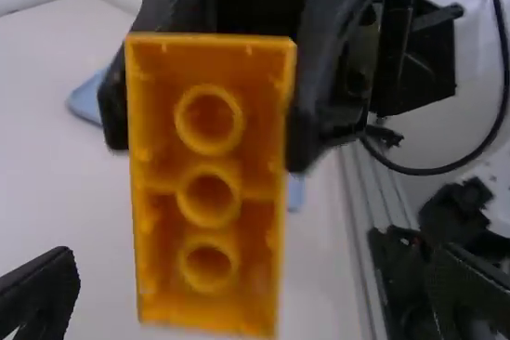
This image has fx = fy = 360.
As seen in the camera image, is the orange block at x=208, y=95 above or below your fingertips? Above
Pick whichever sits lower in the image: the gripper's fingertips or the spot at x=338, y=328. The spot at x=338, y=328
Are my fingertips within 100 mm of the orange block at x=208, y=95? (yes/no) Yes
